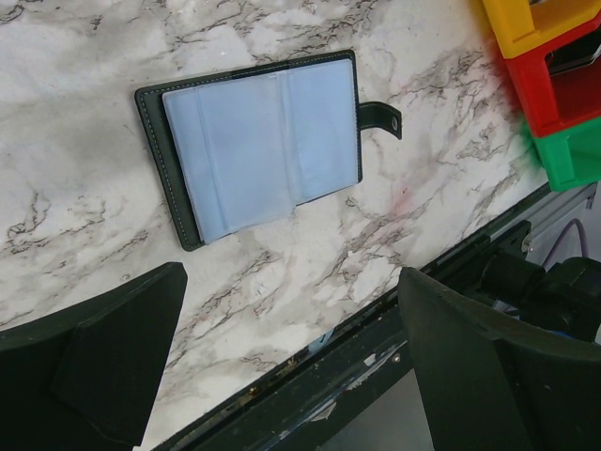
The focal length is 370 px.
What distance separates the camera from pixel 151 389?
0.119 m

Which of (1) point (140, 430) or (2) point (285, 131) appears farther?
(2) point (285, 131)

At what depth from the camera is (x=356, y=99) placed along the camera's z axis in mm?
280

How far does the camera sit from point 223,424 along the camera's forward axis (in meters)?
0.330

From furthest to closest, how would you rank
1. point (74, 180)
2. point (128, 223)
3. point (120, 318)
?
point (128, 223) → point (74, 180) → point (120, 318)

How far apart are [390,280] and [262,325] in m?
0.155

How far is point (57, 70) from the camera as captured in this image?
7.08 inches

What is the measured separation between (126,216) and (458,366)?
0.200 meters

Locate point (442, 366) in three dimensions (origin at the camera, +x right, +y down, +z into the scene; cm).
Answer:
(3.9, 3.8, 10.1)

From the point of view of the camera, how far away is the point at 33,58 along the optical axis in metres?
0.173

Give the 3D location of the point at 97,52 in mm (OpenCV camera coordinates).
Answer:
(-105, -91, 186)

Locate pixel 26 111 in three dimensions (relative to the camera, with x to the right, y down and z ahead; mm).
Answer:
(-136, -58, 178)

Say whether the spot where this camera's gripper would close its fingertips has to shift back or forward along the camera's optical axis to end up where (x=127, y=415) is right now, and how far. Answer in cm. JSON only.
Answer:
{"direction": "back", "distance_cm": 4.6}

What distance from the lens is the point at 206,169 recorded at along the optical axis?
0.229 meters

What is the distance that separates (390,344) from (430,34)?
327 mm

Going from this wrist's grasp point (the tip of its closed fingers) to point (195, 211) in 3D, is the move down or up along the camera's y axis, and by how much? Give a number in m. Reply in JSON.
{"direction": "up", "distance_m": 0.030}

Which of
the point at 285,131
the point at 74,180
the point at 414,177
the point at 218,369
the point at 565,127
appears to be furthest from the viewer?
the point at 565,127

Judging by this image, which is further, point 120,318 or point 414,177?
point 414,177

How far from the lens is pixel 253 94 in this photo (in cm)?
23.3

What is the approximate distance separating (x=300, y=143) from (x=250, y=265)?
100 millimetres

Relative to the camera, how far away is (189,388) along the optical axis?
0.956 feet

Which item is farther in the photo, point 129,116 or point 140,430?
point 129,116

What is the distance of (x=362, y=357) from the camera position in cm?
41.4

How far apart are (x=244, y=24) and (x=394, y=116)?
0.405ft

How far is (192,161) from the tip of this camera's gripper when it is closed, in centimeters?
11.2

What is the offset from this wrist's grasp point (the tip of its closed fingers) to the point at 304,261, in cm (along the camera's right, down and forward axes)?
(0.8, 0.8, 16.7)

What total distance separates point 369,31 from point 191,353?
0.280 m
